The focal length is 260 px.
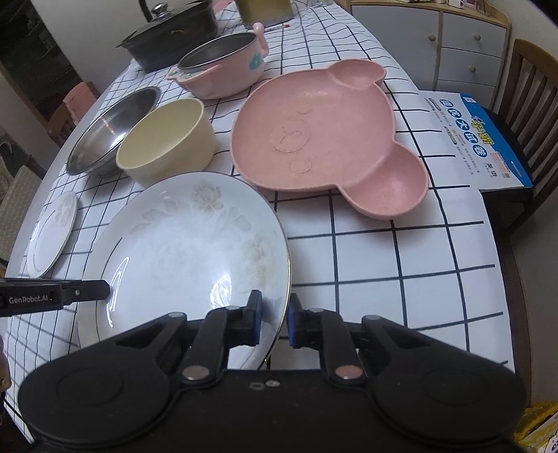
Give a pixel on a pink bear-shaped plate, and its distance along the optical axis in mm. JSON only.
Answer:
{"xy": [321, 139], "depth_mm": 239}

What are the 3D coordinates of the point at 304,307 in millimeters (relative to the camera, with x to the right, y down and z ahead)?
(21, 48, 173)

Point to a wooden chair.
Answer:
(526, 87)

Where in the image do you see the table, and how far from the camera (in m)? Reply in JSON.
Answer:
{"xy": [400, 264], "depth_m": 0.168}

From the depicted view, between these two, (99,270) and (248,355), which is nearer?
(248,355)

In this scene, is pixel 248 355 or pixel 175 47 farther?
pixel 175 47

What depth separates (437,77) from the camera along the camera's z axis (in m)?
0.613

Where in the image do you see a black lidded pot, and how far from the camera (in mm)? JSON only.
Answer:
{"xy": [171, 31], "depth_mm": 411}

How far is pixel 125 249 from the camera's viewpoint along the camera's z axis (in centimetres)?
20.5

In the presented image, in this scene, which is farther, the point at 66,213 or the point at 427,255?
the point at 66,213

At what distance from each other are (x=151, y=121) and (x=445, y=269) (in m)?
0.333

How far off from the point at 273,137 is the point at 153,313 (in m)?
0.203

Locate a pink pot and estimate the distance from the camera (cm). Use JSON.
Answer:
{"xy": [223, 66], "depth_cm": 26.7}

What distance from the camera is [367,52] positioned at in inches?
12.53

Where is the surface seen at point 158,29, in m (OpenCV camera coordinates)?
(-0.259, -0.469, 0.394)

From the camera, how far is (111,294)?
0.192 m

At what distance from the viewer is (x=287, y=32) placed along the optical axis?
43.0 centimetres

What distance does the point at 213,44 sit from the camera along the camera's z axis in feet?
1.053

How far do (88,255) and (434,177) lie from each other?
38.1 cm

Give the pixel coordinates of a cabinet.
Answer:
(453, 38)

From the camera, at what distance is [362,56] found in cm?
31.4

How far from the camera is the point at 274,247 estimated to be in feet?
0.501

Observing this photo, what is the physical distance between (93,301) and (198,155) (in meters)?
0.170
